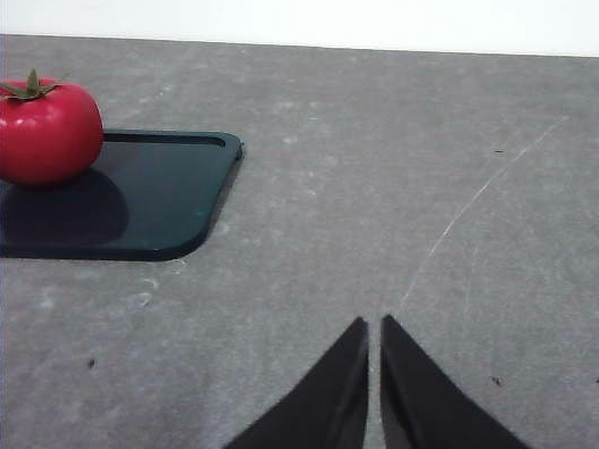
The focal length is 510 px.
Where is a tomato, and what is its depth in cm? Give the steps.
Position in the image: (48, 133)
Endpoints: (51, 79), (51, 183)
Span in the image = 183 - 79 = 104 px
True span: about 7.3 cm
Distance = focal length * true span / span in the image = 510 * 7.3 / 104 = 35.8 cm
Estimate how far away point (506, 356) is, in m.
0.26
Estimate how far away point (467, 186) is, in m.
0.40
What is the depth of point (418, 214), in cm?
36.8
